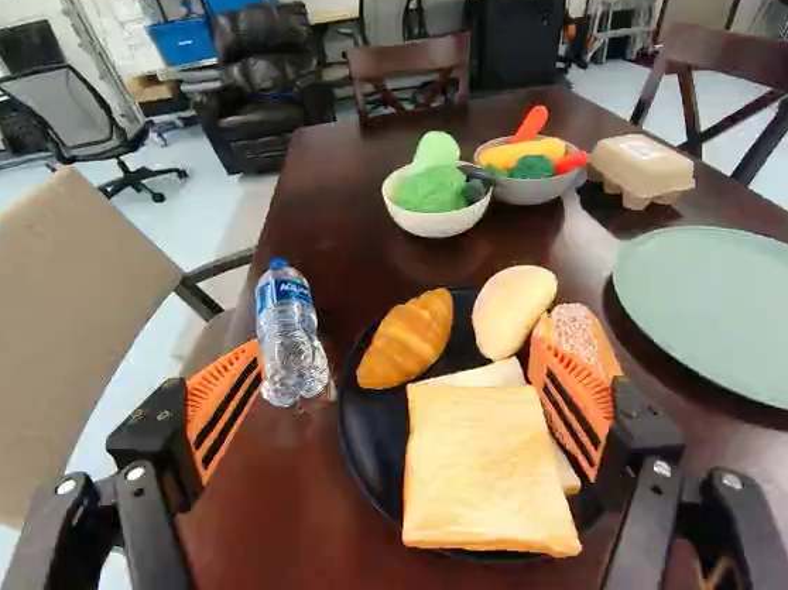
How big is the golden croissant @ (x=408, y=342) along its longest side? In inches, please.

roughly 5.1 inches

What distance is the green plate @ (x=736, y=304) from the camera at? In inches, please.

roughly 14.1 inches

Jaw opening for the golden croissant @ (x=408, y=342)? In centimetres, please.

roughly 6.4 centimetres

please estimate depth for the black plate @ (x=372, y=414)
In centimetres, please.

roughly 31.0 centimetres

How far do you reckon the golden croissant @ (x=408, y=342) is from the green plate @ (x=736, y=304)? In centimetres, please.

roughly 36.2 centimetres

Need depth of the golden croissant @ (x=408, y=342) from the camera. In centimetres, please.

roughly 32.7 centimetres

